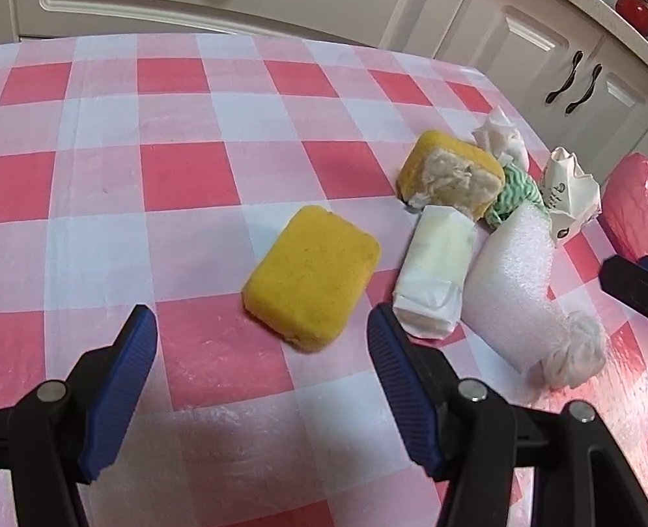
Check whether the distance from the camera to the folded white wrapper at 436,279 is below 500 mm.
Yes
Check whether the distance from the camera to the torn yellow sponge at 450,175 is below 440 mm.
Yes
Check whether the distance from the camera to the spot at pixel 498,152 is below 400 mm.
Yes
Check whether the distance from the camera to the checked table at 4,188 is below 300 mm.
Yes
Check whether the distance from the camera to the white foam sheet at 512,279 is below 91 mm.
No
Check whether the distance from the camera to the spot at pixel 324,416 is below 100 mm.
No
